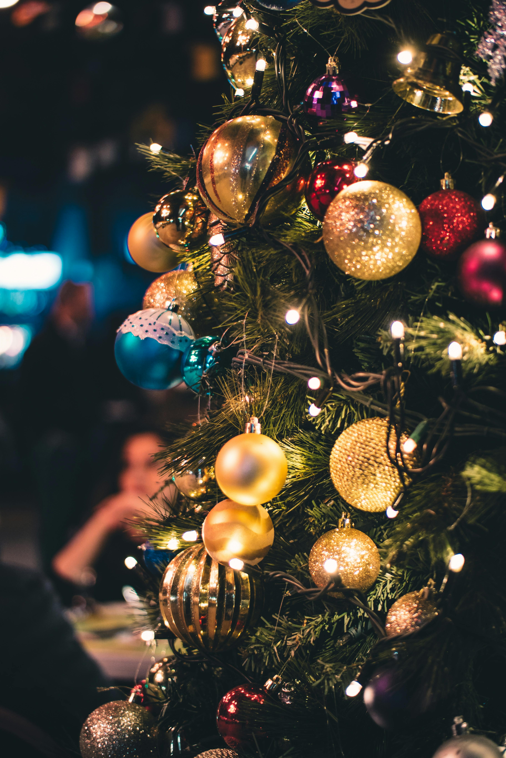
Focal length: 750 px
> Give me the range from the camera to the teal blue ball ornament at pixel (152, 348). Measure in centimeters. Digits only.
71.8
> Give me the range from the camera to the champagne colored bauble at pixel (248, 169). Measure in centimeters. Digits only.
58.5
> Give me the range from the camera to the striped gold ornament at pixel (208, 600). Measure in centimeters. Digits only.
62.9
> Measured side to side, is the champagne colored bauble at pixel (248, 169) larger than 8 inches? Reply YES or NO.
NO.
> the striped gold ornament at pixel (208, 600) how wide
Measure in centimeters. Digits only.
7.4
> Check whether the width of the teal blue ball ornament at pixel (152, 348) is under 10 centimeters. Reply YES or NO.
YES.
